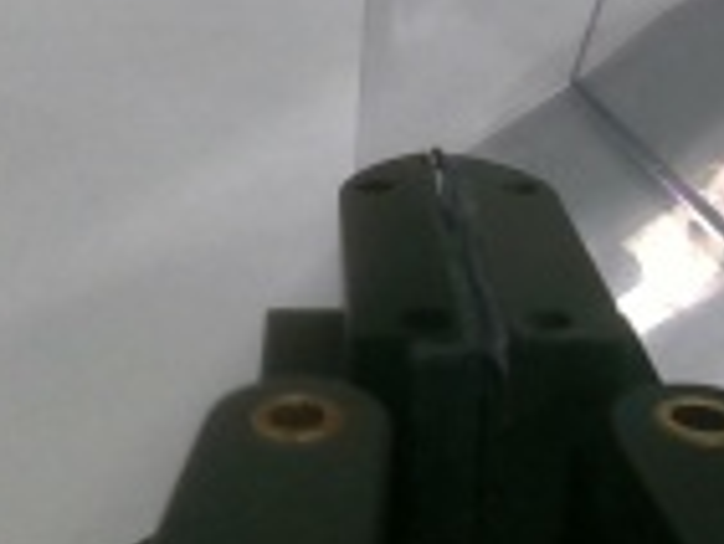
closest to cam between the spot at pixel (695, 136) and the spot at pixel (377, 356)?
the spot at pixel (377, 356)
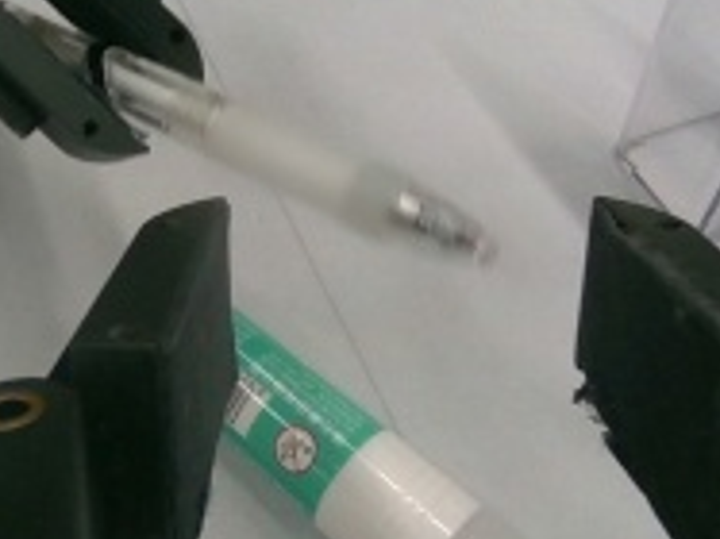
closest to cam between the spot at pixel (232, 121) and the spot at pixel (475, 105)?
the spot at pixel (232, 121)
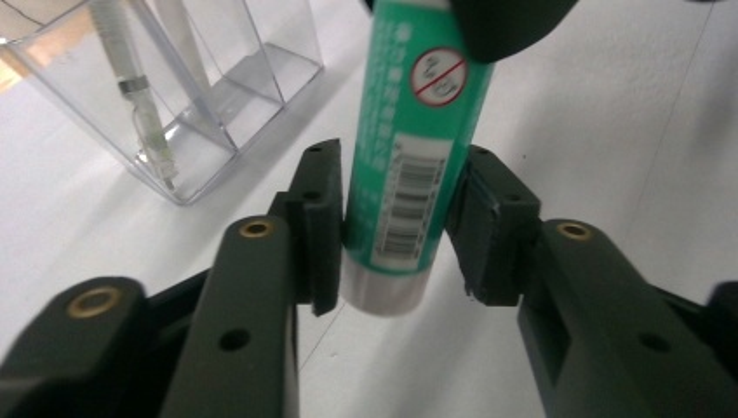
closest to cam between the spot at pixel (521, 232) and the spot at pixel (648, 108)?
the spot at pixel (521, 232)
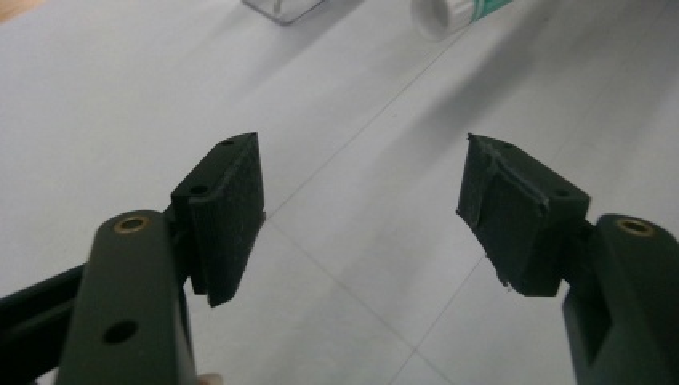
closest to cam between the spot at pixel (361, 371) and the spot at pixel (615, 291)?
the spot at pixel (615, 291)
